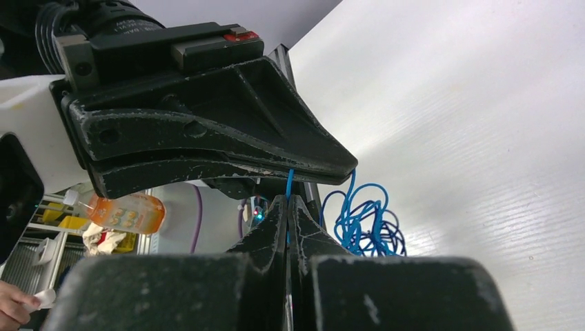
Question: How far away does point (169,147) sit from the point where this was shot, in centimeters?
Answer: 13.3 cm

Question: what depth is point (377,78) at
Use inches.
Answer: 15.8 in

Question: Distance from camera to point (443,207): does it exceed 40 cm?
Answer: No

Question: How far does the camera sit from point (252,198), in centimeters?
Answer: 50.3 cm

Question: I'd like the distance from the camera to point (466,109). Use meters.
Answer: 0.306 m

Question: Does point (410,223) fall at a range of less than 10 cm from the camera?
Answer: No

